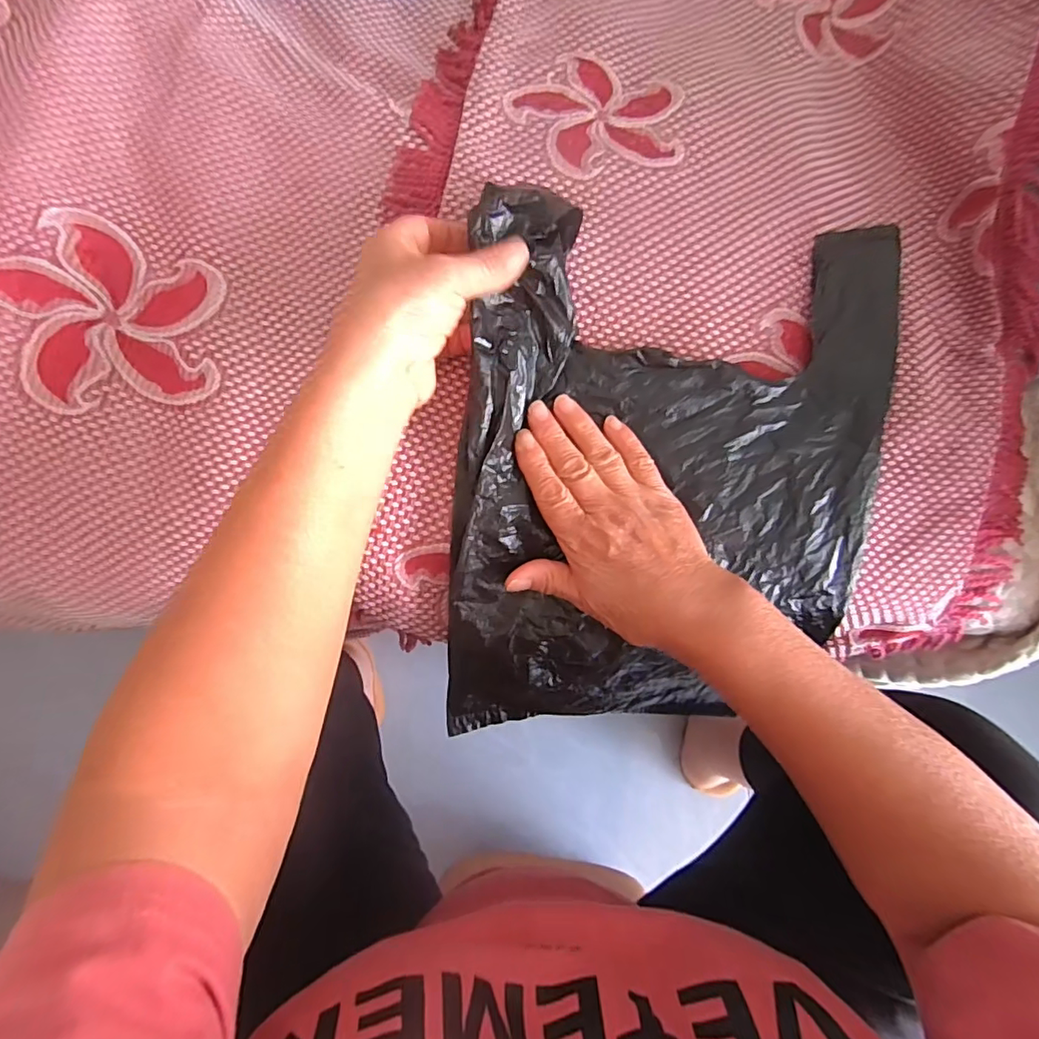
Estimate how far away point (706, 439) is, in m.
0.33
